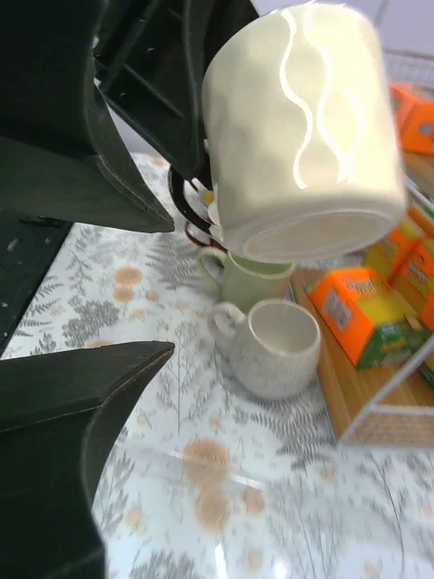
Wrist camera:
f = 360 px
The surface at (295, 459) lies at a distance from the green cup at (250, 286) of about 7.7 in.
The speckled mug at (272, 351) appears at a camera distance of 13.5 in.
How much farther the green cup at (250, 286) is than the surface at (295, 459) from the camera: 3.2 in.
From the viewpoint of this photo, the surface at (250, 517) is 12.2 in away.
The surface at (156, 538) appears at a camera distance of 11.4 in.
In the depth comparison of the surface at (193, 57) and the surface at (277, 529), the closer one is the surface at (193, 57).
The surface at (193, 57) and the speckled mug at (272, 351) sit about 9.8 in from each other.
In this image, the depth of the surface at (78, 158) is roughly 2.6 in.
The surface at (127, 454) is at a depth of 13.2 in.
